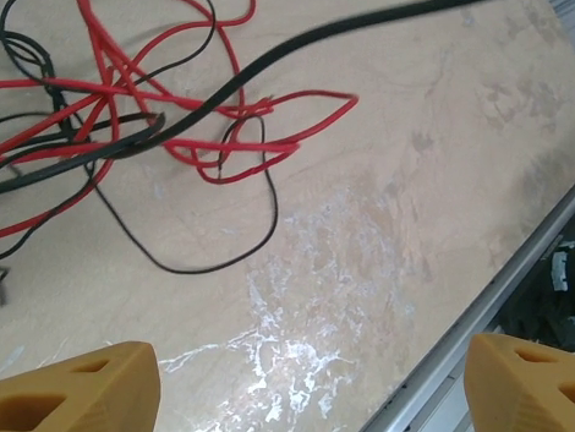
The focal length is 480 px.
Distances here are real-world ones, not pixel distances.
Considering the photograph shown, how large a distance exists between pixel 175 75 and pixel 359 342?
0.635 ft

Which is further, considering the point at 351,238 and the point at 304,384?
the point at 351,238

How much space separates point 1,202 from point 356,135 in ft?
0.713

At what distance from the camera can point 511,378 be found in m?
0.074

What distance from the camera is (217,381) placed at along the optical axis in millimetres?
250

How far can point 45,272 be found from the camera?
0.219m

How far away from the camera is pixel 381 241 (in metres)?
0.324

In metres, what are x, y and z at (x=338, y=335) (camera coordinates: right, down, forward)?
(0.031, 0.072, 0.292)

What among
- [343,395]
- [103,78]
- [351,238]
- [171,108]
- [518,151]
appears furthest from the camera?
[518,151]

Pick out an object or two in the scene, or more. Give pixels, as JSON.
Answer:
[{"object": "black cable", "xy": [406, 10]}]

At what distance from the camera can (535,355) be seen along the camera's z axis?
0.263ft

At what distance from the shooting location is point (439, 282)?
345 millimetres

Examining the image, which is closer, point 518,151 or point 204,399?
point 204,399

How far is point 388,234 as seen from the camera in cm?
32.9

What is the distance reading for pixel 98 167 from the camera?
0.238 meters

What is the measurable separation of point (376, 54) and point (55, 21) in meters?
0.223

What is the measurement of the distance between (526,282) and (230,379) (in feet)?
0.874

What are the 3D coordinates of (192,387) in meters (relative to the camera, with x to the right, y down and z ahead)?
(-0.047, 0.084, 0.243)
